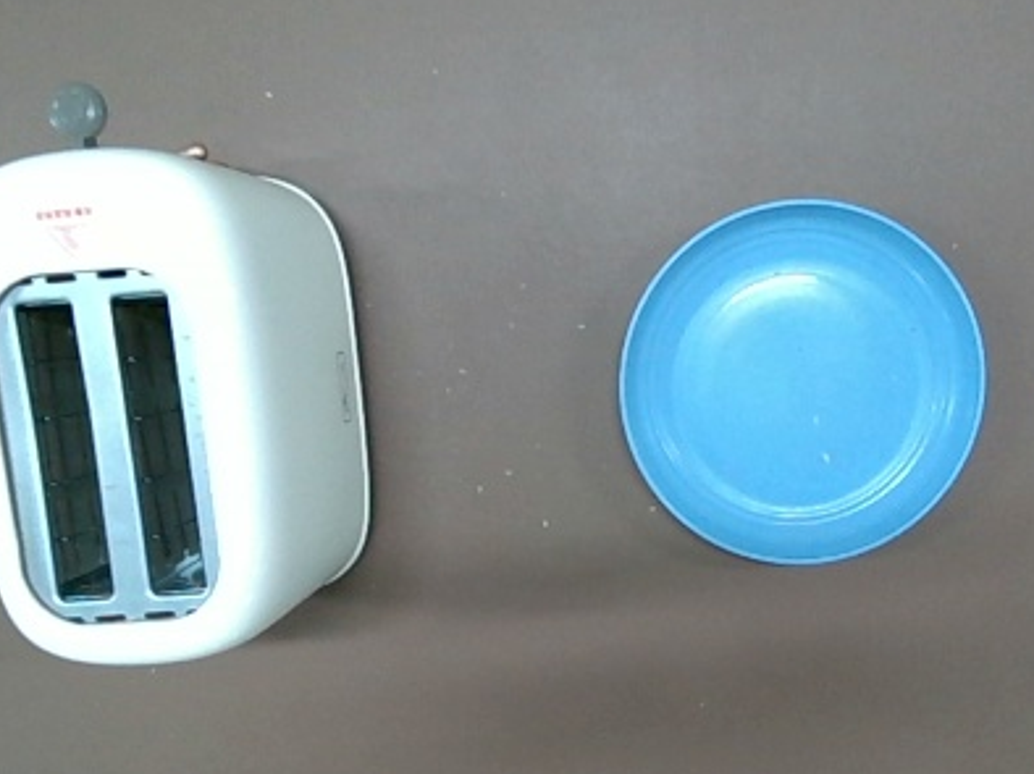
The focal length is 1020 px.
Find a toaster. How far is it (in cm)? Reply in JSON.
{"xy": [161, 457], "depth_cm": 44.4}
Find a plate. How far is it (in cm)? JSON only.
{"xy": [801, 379], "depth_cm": 57.0}
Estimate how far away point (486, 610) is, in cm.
60.1
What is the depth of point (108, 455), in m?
0.430
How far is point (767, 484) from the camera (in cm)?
57.8
